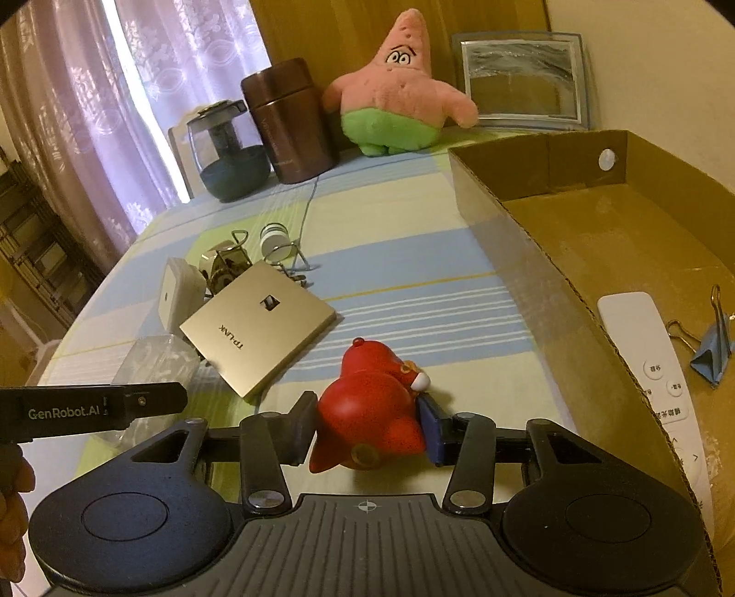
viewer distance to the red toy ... 11.5 cm
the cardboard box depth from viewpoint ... 24.1 cm
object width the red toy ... 3.6 cm
